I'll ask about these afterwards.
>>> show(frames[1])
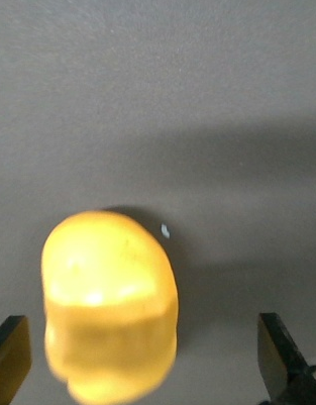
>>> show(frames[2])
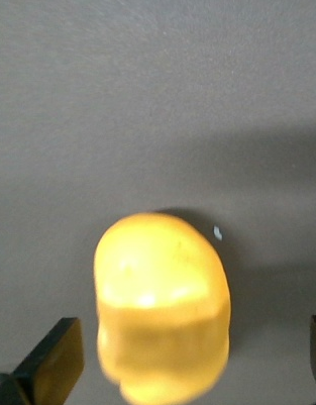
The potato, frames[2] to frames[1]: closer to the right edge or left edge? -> Left edge
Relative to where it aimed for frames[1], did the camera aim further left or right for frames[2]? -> Left
